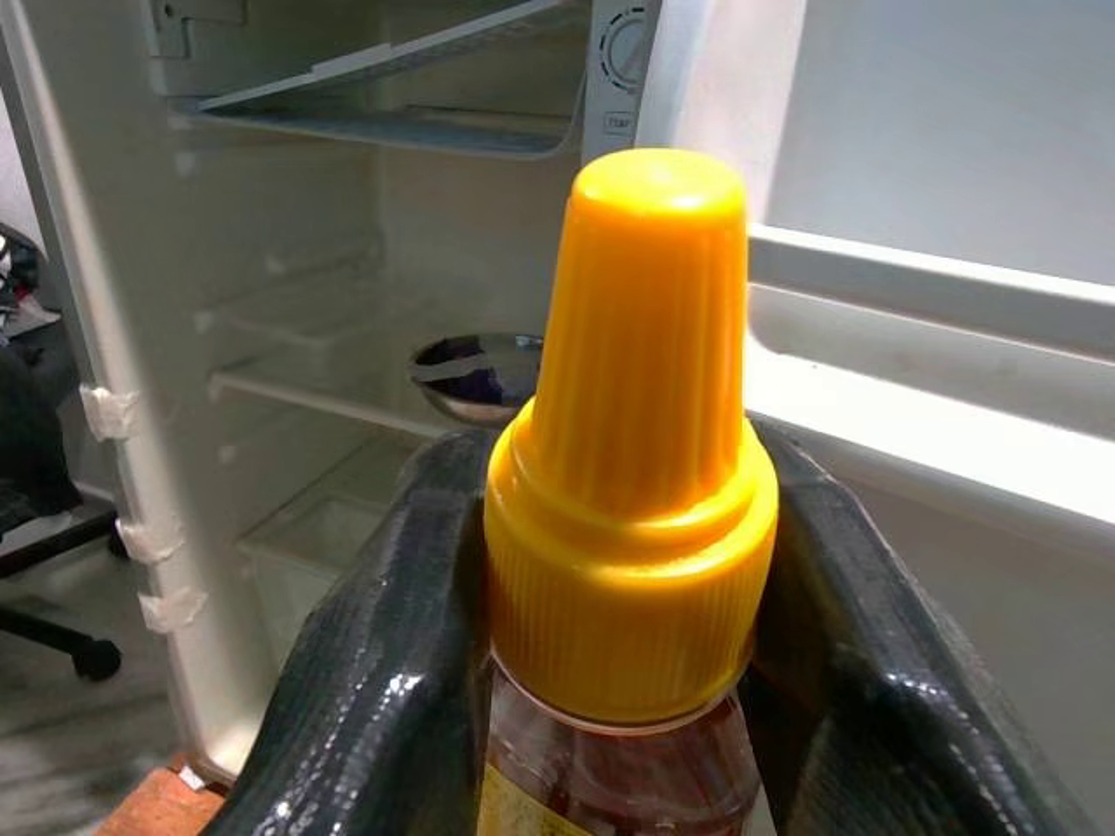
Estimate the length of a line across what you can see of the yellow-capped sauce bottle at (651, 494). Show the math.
True size ≈ 2.8 cm
Edge pixels: (485, 489), (777, 498)
Size in pixels = sqrt((777 - 485)^2 + (498 - 489)^2) = 292 px
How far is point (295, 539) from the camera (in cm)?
72.1
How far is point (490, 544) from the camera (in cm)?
6.8
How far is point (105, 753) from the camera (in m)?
0.980
